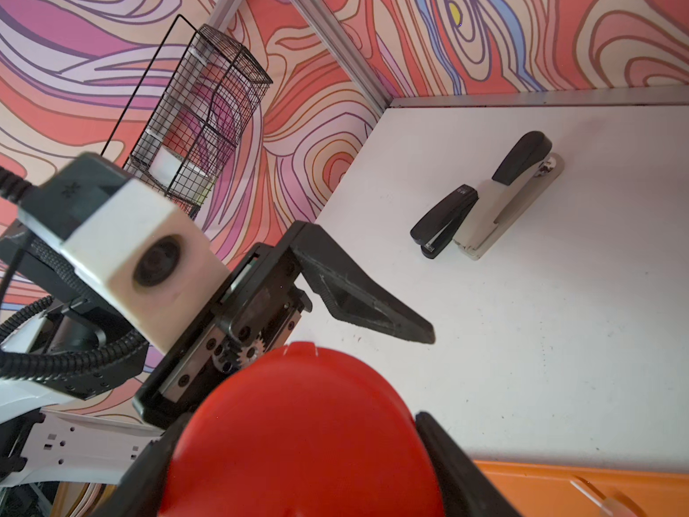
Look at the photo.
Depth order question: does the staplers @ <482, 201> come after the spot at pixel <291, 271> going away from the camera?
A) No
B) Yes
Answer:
B) Yes
